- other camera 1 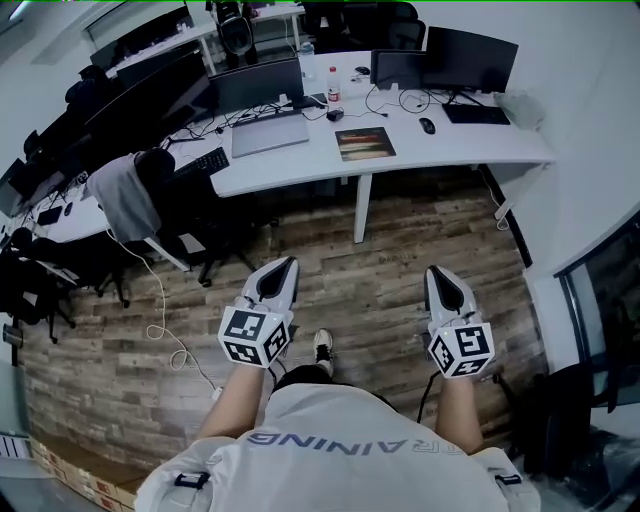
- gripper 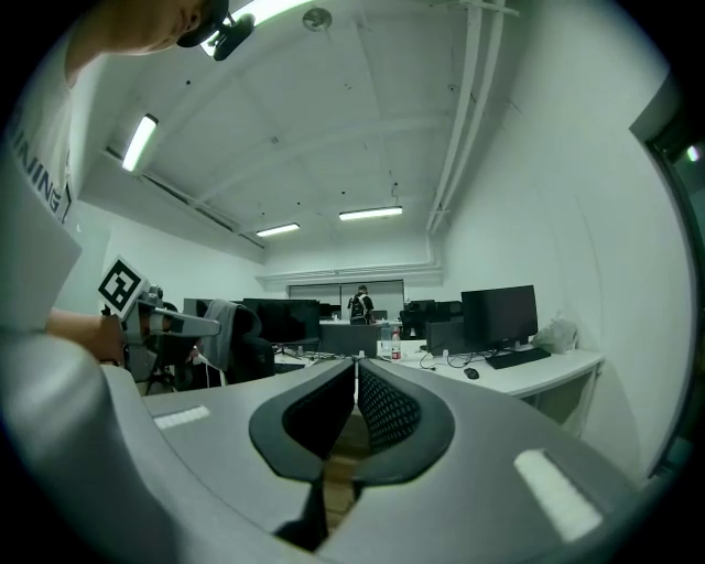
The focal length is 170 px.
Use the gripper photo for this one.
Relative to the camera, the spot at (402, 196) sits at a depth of 3.14 m.
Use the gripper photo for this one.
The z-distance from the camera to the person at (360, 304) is 3.31 m.
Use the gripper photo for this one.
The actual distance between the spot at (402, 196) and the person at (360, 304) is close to 2.38 m.
